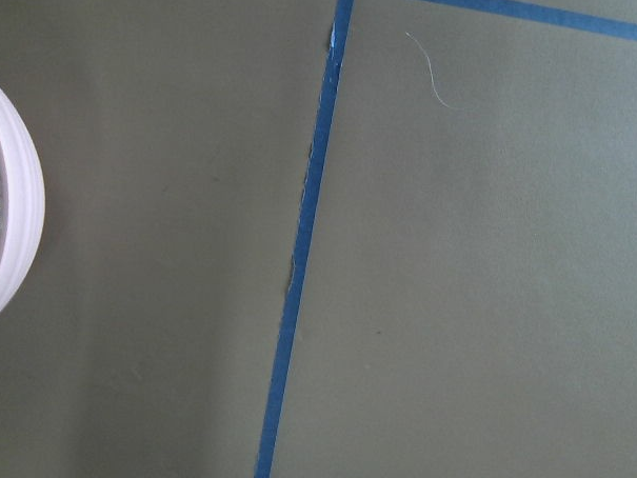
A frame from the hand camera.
How much further away from here is the spot at (632, 447) than the spot at (41, 196) in cm? Leave out the unit.
7.5
Need depth of the spot at (416, 235) from the camera. In cm, please. Leave out the unit.
31.8
Could you estimate how far the spot at (631, 146) is from the camera in cm? Leave out the unit.
31.7
What is the Euclidean distance between the spot at (632, 447) and the spot at (252, 167) in cm? Leave out the unit.
31.8
Checking: how far is the spot at (631, 146) from the spot at (492, 461) in cm? Leave out the unit.
22.8
I'd like the distance from the camera to the spot at (88, 398). In cm, please. Leave out the unit.
31.9
Find the distance between the spot at (252, 167) and the camera. In cm, please. Leave out the unit.
31.0
Say how far the spot at (416, 235) is from the spot at (41, 196). In cm, please. Leave out the unit.
22.1
